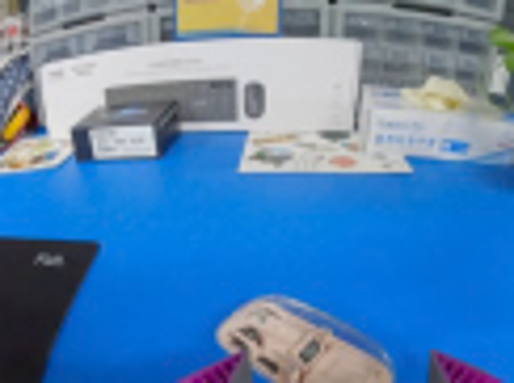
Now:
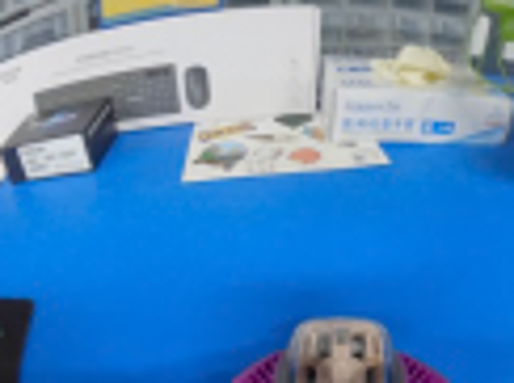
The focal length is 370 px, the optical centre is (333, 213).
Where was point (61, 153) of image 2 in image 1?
[130, 139]
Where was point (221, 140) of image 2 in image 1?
[271, 146]
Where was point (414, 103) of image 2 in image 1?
[436, 124]
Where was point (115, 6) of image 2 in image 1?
[188, 23]
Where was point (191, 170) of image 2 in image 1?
[246, 165]
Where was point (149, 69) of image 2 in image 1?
[213, 80]
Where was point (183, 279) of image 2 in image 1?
[237, 236]
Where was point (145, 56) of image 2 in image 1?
[211, 69]
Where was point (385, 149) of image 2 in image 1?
[410, 162]
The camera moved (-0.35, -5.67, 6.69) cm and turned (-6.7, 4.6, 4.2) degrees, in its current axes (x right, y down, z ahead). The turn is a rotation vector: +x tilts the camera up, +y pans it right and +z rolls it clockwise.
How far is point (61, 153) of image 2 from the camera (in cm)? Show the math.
Same point in image 1: (130, 139)
Lens distortion: too large to triangulate
Depth ≈ 32.5 cm
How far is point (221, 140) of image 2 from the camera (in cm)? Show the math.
Same point in image 1: (271, 146)
Lens distortion: too large to triangulate
Depth ≈ 40.2 cm
